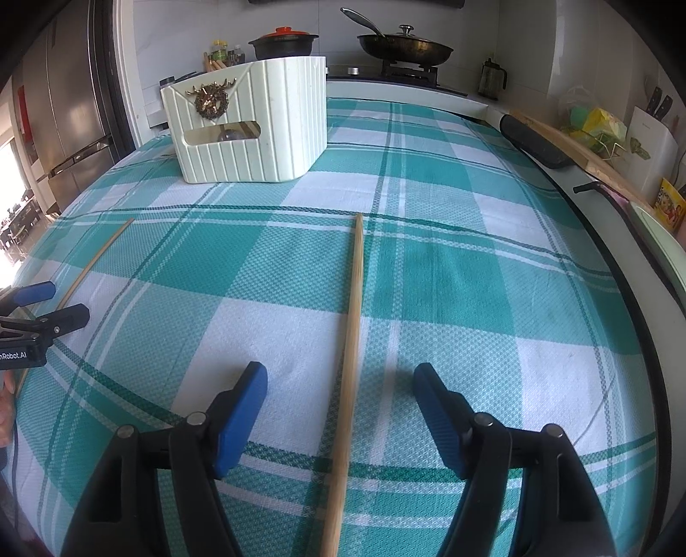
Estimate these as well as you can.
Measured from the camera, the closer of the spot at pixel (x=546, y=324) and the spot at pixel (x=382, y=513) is the spot at pixel (x=382, y=513).
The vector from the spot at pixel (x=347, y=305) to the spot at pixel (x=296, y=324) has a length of 3.0 cm.
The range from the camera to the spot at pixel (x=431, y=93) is 48.4 cm.
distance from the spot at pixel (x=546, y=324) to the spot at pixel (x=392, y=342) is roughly 11.1 cm
